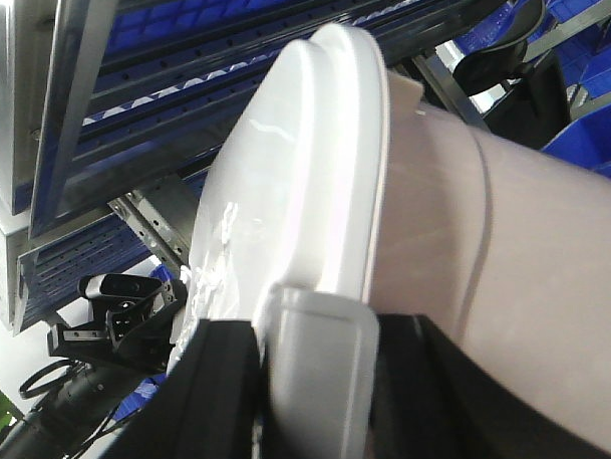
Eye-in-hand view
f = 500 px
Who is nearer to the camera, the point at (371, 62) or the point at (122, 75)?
The point at (371, 62), by the look of it.
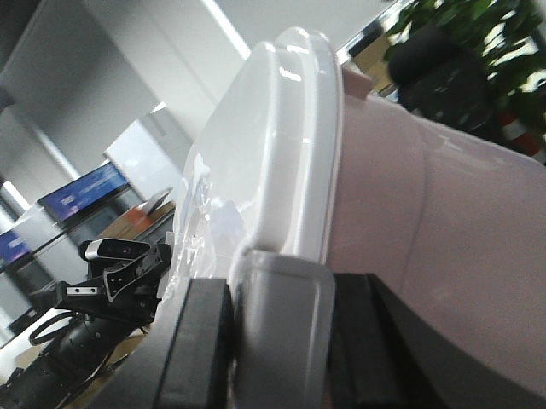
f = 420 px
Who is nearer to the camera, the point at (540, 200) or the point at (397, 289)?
The point at (397, 289), by the look of it.
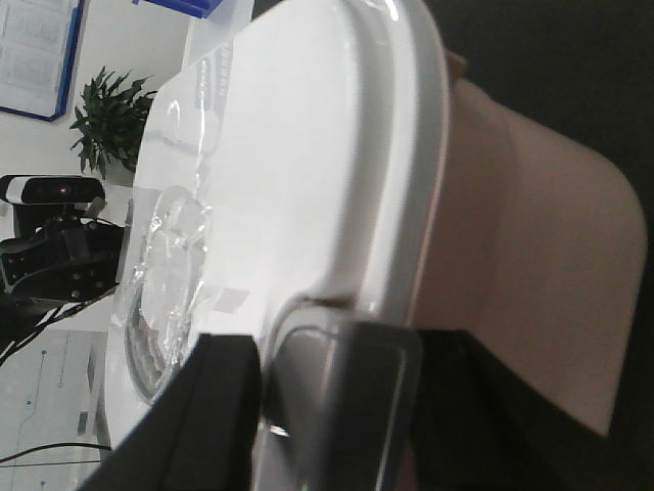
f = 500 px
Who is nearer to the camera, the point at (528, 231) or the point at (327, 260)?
The point at (327, 260), by the look of it.
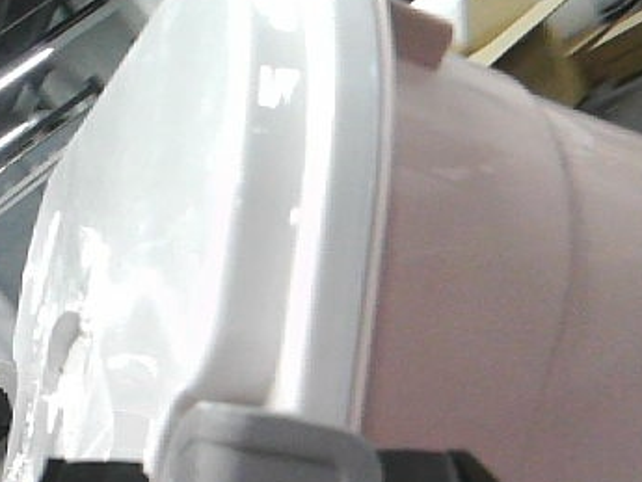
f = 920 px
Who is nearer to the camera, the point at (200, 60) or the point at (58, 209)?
The point at (200, 60), by the look of it.
